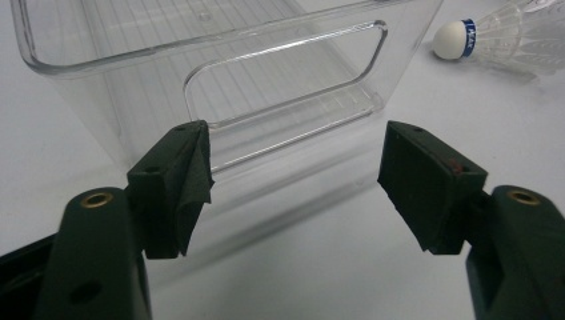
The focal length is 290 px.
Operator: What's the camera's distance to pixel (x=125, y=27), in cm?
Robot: 20.4 cm.
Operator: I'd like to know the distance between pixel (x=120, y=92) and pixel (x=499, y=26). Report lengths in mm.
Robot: 232 mm.
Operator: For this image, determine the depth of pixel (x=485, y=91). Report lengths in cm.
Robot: 20.5 cm.
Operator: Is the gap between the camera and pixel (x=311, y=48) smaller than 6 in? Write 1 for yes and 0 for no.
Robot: 0
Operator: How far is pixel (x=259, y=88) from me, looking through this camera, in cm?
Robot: 18.5 cm.
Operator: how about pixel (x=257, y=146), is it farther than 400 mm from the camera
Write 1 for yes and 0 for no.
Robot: 0
